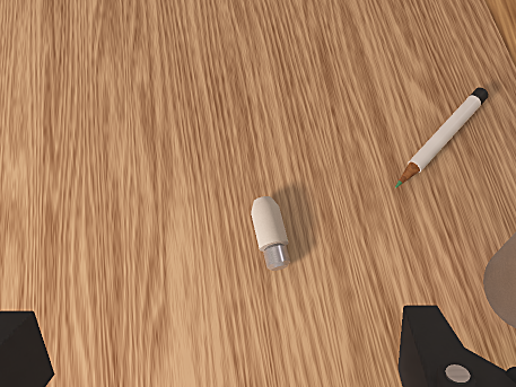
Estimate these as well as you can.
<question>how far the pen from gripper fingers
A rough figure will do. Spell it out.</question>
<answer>twenty-two centimetres</answer>
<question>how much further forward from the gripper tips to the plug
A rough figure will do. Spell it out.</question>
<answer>fourteen centimetres</answer>
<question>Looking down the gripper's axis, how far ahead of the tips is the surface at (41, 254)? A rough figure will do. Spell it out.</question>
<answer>fifteen centimetres</answer>
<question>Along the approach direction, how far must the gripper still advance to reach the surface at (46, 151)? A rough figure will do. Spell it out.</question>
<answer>twenty centimetres</answer>
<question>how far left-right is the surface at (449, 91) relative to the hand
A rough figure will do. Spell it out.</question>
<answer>right: twelve centimetres</answer>
